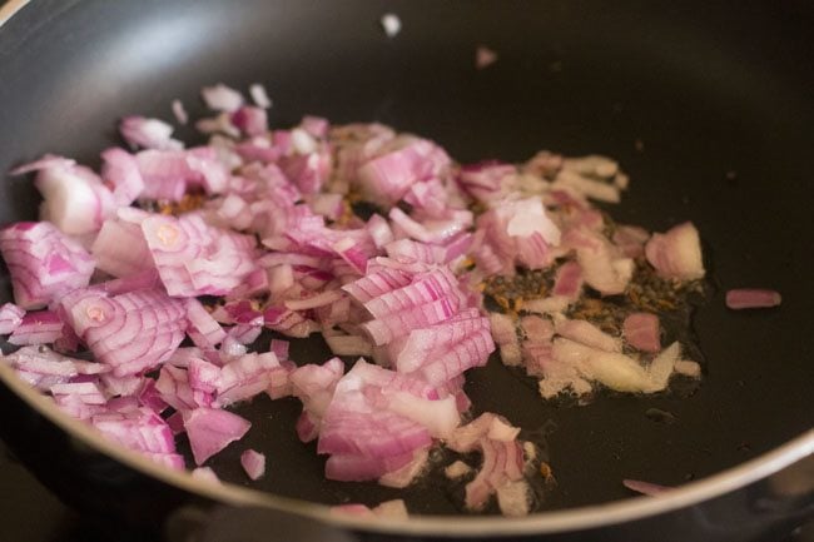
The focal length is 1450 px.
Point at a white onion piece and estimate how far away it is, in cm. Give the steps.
Pixel: (148, 133)
Edges: (119, 124), (183, 144)
Apparent span = √((183 − 119)² + (144 − 124)²) = 67 px
Real span ≈ 1.8 cm
Distance = focal length × real span ÷ apparent span = 1450 × 1.8 ÷ 67 = 39.0 cm
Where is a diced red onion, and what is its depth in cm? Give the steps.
Pixel: (212, 431)
Edges: (189, 438), (247, 421)
Apparent span = √((247 − 189)² + (438 − 421)²) = 60 px
Real span ≈ 1.4 cm
Distance = focal length × real span ÷ apparent span = 1450 × 1.4 ÷ 60 = 33.8 cm
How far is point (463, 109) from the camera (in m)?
0.414
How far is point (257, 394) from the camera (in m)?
0.346
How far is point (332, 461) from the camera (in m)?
0.327
